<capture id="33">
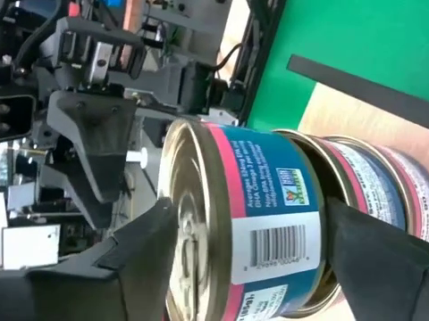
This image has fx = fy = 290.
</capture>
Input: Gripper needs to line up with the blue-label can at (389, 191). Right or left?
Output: right
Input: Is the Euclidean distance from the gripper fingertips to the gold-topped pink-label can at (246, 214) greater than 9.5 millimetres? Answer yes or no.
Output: yes
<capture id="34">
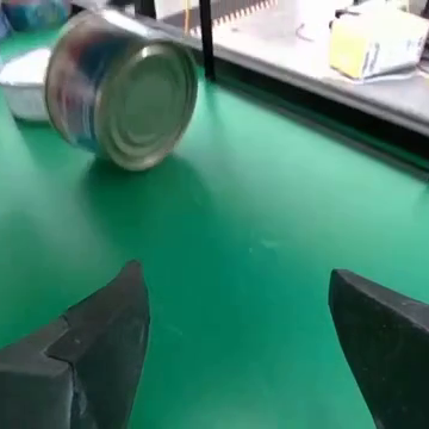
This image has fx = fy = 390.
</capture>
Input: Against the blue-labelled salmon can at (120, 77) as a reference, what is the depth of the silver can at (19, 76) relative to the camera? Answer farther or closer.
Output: farther
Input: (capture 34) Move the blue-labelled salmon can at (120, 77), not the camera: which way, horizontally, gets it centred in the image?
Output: right
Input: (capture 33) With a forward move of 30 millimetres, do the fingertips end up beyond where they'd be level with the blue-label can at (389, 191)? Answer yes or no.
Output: yes
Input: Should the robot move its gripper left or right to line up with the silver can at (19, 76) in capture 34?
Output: left
